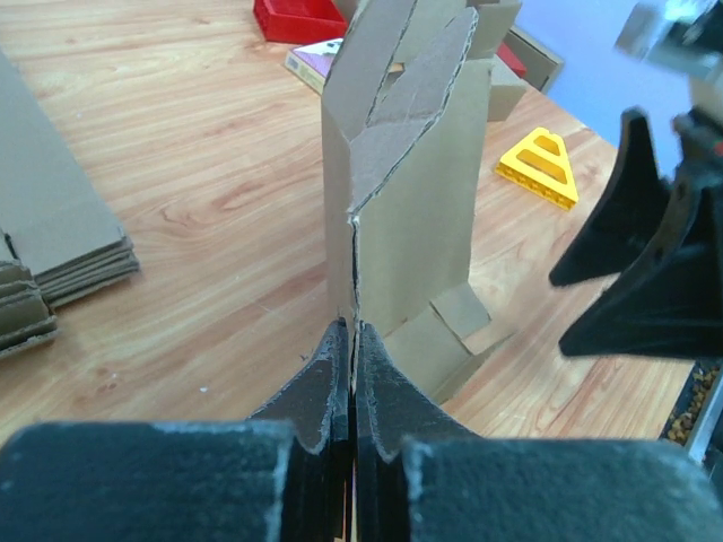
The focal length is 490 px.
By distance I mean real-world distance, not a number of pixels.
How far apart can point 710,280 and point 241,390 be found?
0.840ft

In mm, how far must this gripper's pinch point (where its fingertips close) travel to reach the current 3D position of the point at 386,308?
196

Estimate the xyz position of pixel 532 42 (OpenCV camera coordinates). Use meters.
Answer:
(0.259, -0.347, 0.741)

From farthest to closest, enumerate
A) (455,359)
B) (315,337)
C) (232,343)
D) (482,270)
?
1. (482,270)
2. (455,359)
3. (315,337)
4. (232,343)

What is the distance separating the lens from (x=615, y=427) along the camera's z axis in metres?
0.371

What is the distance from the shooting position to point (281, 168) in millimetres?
439

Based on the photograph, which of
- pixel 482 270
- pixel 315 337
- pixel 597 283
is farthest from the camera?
pixel 597 283

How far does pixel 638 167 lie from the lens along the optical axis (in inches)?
11.28

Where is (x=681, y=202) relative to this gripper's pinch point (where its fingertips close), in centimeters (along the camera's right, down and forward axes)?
(14.0, -4.8, 6.0)

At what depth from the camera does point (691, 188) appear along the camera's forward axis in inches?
7.94

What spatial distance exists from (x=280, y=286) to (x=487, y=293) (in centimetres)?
17.9

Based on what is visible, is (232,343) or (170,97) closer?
(232,343)

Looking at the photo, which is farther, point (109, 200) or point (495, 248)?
point (495, 248)

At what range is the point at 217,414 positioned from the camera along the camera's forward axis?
28.6cm

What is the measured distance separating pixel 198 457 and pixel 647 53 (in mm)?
251

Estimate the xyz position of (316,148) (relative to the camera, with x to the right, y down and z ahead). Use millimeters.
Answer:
(-43, -119, 473)

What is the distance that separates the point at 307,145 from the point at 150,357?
0.855 ft

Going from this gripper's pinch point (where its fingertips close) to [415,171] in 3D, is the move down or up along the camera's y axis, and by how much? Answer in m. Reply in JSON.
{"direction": "up", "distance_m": 0.081}

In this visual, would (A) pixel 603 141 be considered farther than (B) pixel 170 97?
Yes

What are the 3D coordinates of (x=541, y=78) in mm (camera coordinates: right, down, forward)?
(273, -292, 741)

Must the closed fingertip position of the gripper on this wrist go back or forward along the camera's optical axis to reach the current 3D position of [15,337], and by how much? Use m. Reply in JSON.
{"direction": "forward", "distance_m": 0.074}

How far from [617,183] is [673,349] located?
103mm

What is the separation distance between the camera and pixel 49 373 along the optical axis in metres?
0.271

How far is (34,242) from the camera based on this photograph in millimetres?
284

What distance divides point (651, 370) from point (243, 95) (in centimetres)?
46.0

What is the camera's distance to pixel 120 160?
38.6cm

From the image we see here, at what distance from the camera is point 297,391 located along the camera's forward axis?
0.303 feet
